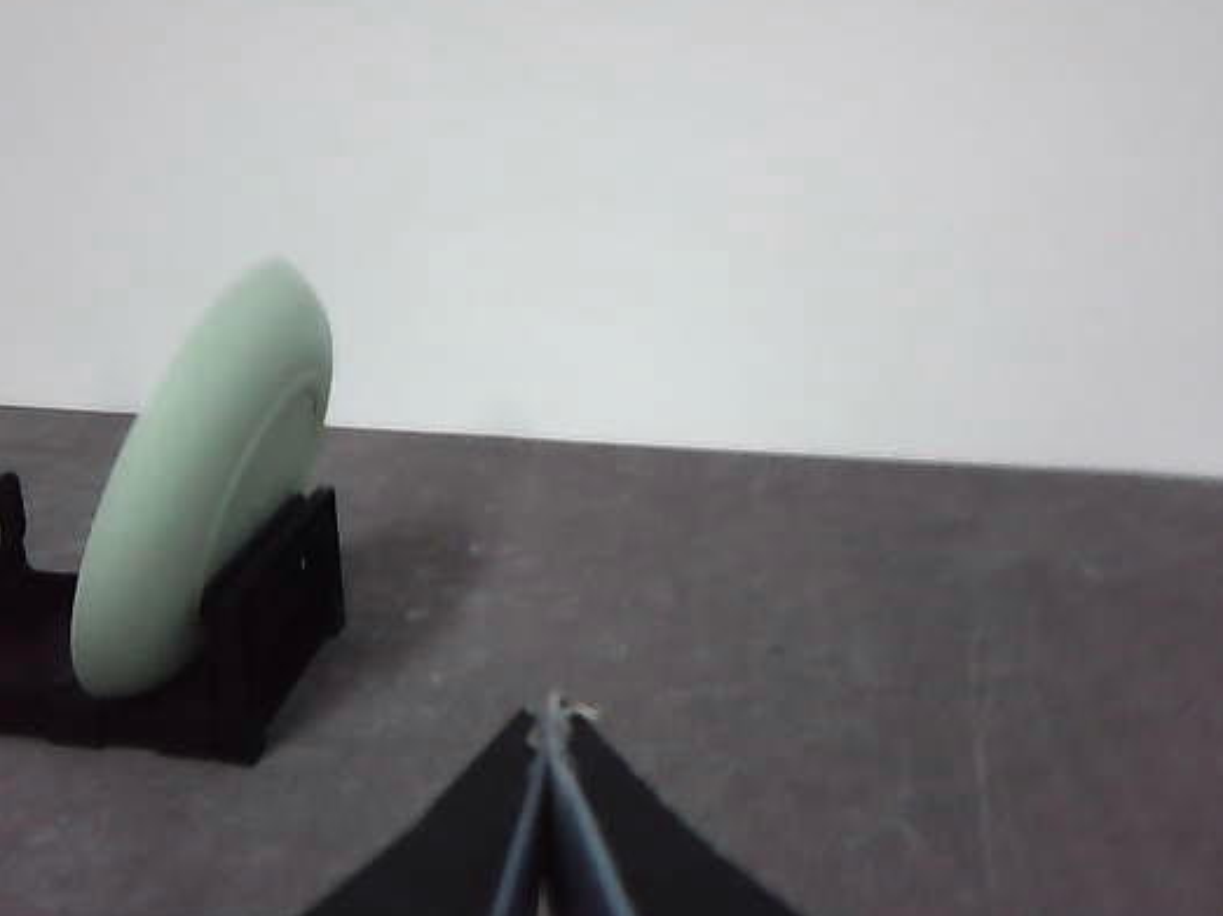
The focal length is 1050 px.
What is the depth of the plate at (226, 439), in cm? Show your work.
Physical span ≈ 17.6 cm
Edges: (79, 681), (316, 299)
Apparent span = √((316 − 79)² + (681 − 299)²) = 450 px
Distance from the camera = focal length × physical span / apparent span = 1050 × 17.6 / 450 = 41.1 cm
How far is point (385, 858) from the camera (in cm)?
9.1
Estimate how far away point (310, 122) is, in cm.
71.9
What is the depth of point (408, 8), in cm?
68.4
